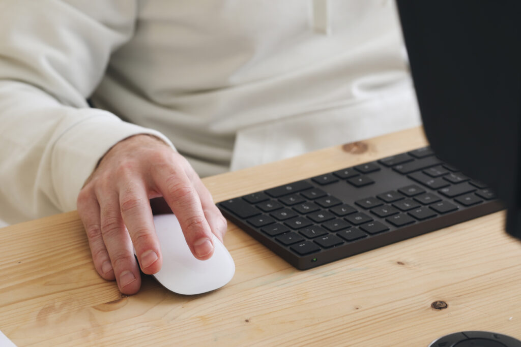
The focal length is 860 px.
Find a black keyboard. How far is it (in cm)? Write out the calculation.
Position in the image: (359, 208)
Endpoints: (230, 220), (488, 189)
Size in the image = √((488 - 230)² + (220 - 189)²) = 260 px
Physical size ≈ 21.3 cm
Distance from the camera = focal length · physical size / size in the image = 860 · 21.3 / 260 = 70.5 cm
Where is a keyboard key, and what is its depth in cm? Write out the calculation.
Position in the image: (417, 165)
Endpoints: (393, 169), (440, 160)
Size in the image = √((440 - 393)² + (169 - 160)²) = 48 px
Physical size ≈ 4.3 cm
Distance from the camera = focal length · physical size / size in the image = 860 · 4.3 / 48 = 77.0 cm
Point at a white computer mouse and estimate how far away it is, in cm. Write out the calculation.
Position in the image: (186, 263)
Endpoints: (154, 224), (221, 286)
Size in the image = √((221 - 154)² + (286 - 224)²) = 91 px
Physical size ≈ 6.8 cm
Distance from the camera = focal length · physical size / size in the image = 860 · 6.8 / 91 = 64.3 cm
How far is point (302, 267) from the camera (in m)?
0.64
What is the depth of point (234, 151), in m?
0.99
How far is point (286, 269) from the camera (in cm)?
64.4
